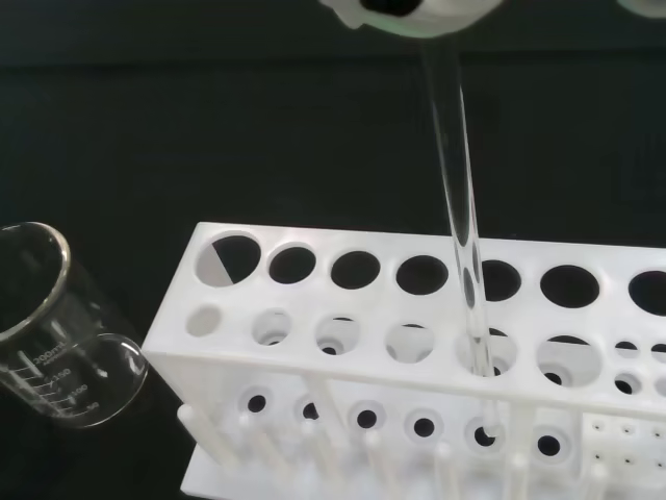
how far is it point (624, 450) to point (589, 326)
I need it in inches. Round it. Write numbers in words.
Three inches
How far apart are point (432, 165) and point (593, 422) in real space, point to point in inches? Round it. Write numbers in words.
Eight inches
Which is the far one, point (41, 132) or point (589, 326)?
Point (41, 132)
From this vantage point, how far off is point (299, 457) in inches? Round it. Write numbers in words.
Twelve inches
